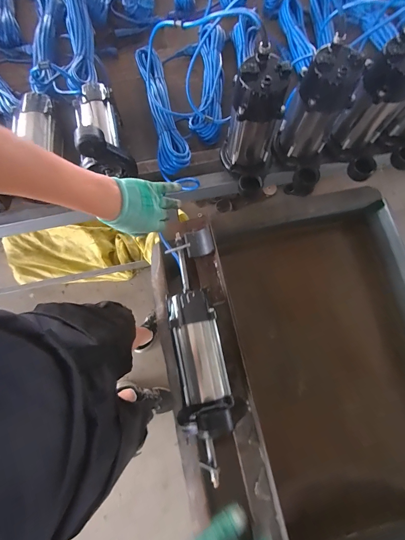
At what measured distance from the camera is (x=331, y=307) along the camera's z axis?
0.79 metres

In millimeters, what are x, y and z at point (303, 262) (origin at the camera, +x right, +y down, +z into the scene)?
(299, -23, 819)

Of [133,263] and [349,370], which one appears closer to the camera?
[349,370]

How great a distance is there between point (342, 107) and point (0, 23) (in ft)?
2.92

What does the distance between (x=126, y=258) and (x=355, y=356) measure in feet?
3.23

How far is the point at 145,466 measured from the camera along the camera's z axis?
1.24 meters

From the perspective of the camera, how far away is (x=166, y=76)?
2.495 feet

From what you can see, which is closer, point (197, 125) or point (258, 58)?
point (258, 58)

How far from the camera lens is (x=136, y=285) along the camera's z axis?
1389 mm

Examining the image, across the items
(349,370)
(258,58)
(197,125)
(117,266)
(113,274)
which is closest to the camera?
(258,58)

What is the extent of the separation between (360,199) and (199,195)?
380 millimetres

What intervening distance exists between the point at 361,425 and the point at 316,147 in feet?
2.25

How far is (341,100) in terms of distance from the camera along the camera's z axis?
0.49 meters

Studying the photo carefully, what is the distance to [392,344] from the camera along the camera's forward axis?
0.69m

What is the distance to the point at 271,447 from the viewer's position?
73.5cm

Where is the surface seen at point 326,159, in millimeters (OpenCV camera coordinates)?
(299, -267, 664)

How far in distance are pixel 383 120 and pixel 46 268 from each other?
1387mm

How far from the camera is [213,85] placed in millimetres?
675

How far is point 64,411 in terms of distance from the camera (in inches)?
13.00

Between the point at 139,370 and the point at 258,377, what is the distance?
733 mm

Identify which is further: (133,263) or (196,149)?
(133,263)

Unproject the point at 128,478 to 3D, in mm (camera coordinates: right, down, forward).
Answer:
(-325, 920, 1217)

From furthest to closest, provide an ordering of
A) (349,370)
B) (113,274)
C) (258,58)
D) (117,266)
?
(113,274)
(117,266)
(349,370)
(258,58)
